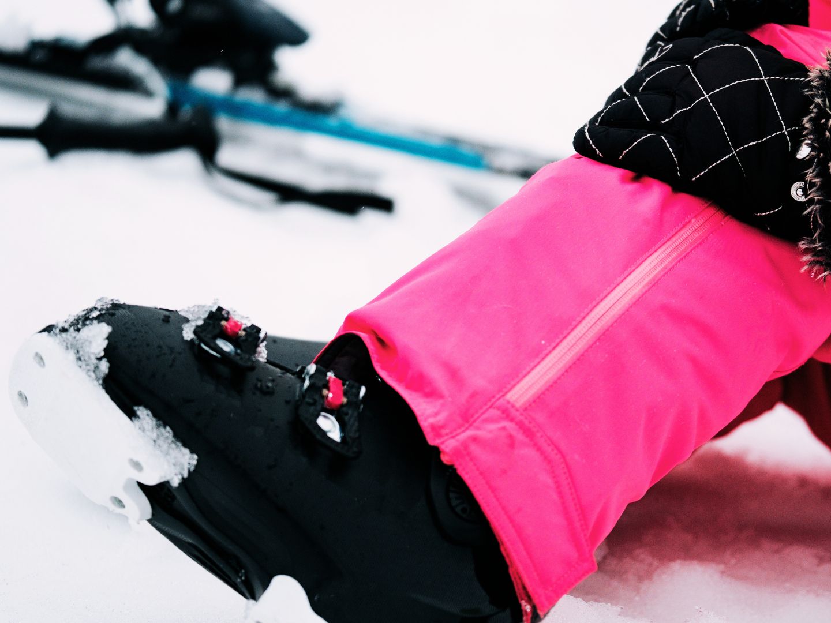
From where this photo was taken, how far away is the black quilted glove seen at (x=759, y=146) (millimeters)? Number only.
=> 656
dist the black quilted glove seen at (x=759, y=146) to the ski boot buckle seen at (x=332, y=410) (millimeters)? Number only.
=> 302
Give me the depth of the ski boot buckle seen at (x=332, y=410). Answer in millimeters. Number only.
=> 618
